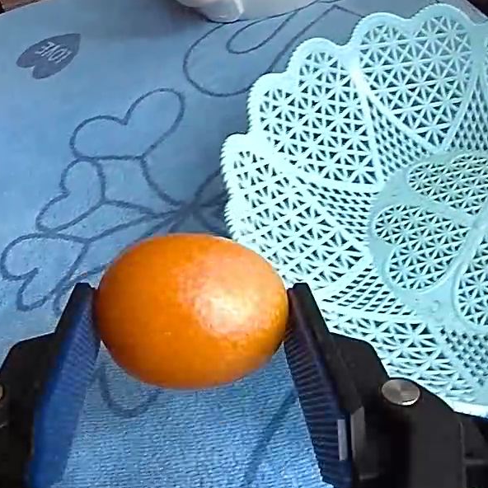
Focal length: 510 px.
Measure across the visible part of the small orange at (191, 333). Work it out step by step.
Physical size ≈ 3.5 cm
Edges: (191, 234), (191, 387)
Size in the image = 387 - 234 = 153 px
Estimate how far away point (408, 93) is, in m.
0.25
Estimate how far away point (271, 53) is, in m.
0.34
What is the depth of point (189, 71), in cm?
34.6
